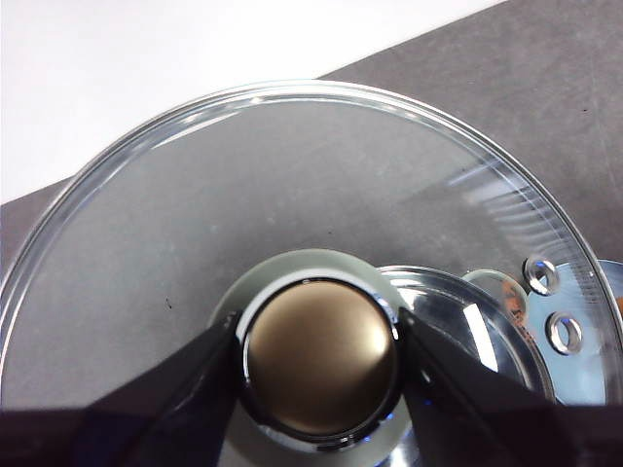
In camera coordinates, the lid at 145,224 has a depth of 59.1 cm.
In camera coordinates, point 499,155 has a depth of 19.1 cm.
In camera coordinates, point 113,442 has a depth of 6.2 cm.
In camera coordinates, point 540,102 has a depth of 69.9 cm.
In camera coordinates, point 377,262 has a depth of 55.3 cm.
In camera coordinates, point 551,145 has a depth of 65.7 cm.
